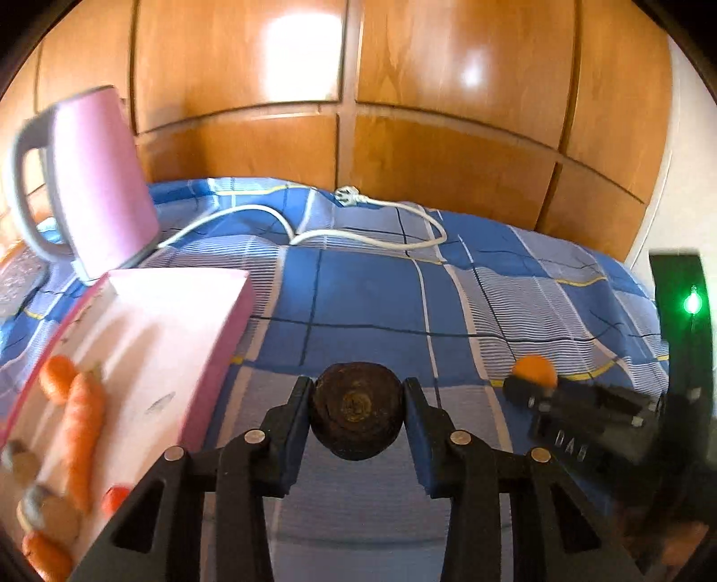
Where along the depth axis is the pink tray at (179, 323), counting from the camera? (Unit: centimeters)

Approximately 19.1 centimeters.

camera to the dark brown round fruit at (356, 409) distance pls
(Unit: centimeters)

Approximately 10.2 centimeters.

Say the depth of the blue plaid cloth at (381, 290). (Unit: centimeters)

Approximately 24.2 centimeters.

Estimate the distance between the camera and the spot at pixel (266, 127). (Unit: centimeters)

Approximately 32.9 centimeters.

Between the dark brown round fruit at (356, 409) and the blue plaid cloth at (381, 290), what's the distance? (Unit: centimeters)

Approximately 15.3 centimeters.

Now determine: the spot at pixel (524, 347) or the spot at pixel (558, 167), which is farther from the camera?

The spot at pixel (558, 167).

